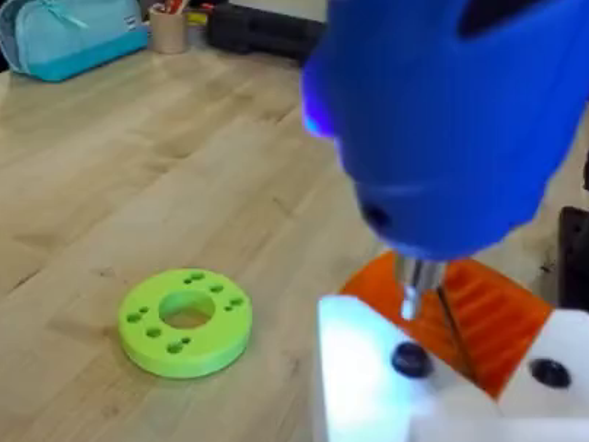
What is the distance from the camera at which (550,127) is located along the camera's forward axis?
78 mm

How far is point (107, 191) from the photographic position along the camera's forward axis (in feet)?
1.623

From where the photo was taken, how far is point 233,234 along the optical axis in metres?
0.465

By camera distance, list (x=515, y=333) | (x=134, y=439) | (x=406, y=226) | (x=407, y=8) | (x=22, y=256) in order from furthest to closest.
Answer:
(x=22, y=256) > (x=134, y=439) > (x=515, y=333) > (x=406, y=226) > (x=407, y=8)

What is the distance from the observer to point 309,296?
0.413 m

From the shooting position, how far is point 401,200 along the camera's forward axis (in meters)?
0.086

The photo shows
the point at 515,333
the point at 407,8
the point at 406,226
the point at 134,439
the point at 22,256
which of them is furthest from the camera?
the point at 22,256

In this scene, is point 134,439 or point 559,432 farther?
point 134,439

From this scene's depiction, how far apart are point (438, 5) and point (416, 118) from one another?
0.62 inches

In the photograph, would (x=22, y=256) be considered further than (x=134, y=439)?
Yes

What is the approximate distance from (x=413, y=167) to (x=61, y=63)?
2.323ft

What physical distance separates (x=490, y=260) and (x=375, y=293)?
0.378 meters

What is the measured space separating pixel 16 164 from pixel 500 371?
0.519m

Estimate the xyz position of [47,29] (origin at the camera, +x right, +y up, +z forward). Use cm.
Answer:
(-30.7, 23.7, 66.4)

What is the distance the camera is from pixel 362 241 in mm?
477

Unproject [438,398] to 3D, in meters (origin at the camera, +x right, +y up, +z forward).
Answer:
(0.023, -0.028, 0.084)

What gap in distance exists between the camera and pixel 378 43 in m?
0.070

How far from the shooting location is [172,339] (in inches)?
13.38

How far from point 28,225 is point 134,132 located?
0.619 ft

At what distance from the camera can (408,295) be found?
112 millimetres

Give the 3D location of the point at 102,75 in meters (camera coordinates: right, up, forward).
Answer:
(-0.258, 0.196, 0.719)

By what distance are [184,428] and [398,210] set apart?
269mm

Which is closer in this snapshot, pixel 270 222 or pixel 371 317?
pixel 371 317
